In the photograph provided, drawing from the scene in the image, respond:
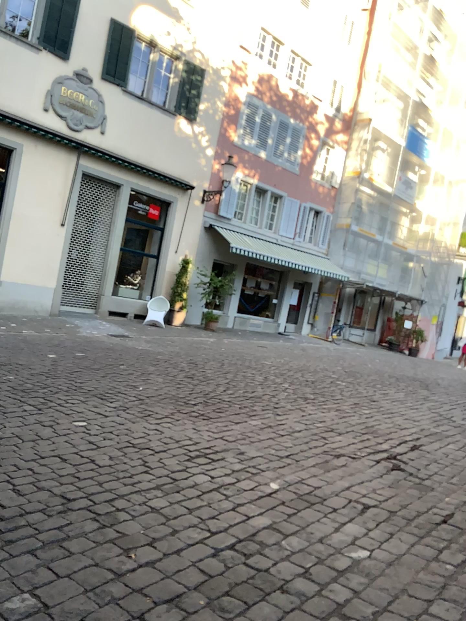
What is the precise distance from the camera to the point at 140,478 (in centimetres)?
329

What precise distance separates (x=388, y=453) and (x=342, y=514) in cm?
161

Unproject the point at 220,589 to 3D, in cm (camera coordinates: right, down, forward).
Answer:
(-5, 120, 214)

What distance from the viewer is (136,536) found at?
2.51m

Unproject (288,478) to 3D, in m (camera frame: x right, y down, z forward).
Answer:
(0.40, 1.22, 3.56)

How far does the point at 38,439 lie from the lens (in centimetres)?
386

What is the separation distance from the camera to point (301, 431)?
4.87 meters

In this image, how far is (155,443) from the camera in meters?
4.04

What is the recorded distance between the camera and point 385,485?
3.62 meters

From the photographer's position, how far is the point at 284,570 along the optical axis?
7.66ft

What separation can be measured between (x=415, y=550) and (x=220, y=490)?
1.18 metres

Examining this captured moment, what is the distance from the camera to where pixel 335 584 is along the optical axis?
88.8 inches

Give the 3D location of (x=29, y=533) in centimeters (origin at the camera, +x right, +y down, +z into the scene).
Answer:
(-96, 109, 242)

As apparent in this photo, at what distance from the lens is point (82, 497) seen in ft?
9.51
